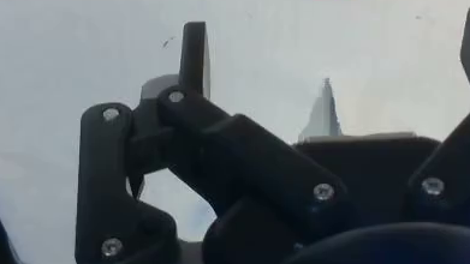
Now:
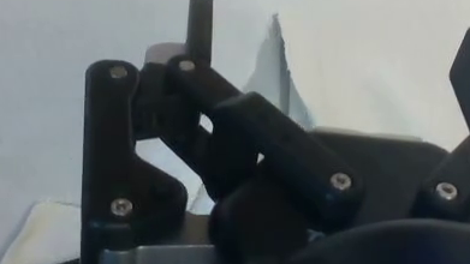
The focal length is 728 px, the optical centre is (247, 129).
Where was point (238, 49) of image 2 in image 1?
[296, 105]
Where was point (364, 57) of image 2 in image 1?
[401, 108]
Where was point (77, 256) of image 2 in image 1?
out of view
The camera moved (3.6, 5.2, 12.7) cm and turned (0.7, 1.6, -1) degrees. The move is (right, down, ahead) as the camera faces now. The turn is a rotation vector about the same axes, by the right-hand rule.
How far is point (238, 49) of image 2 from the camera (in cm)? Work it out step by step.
Same point in image 1: (296, 105)
Lens distortion: small
Corrected for the turn = (296, 105) rotated by (-0.7, -1.6, 1) degrees = (276, 115)
Shift in y = 115 - 49 = 66 px
Pixels from centre = 115 - 129 = -14 px
Depth = (focal length * move down - pixels from centre * move ahead) / shift = (728 * 5.2 - (-14) * 12.7) / 66 = (3785.6 - (-177.8)) / 66 = 3963.4 / 66 = 60.1 cm
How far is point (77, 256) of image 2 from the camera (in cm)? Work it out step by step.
Same point in image 1: out of view, so can't triangulate
Depth: about 78.5 cm
